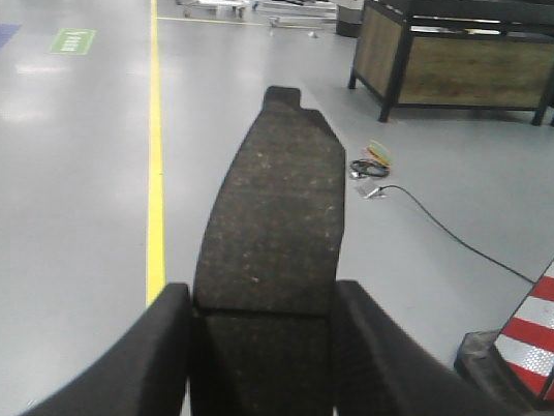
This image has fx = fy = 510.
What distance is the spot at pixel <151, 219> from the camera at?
Roughly 192.1cm

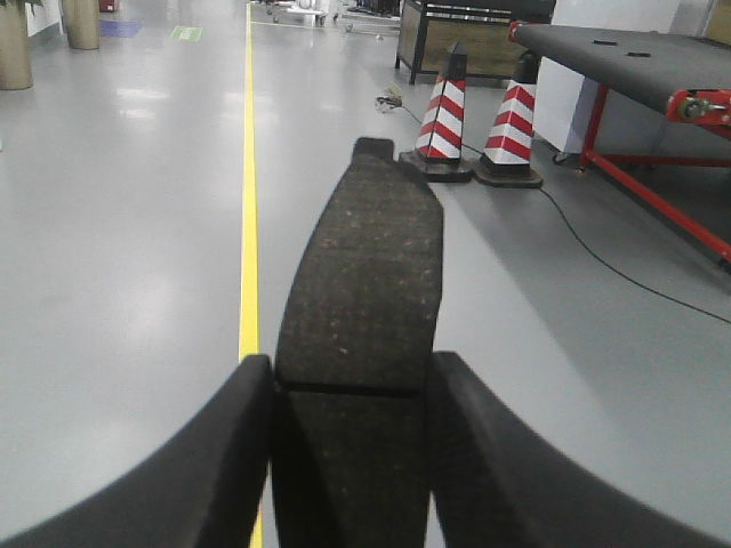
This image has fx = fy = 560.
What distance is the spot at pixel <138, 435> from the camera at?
Roughly 134.4cm

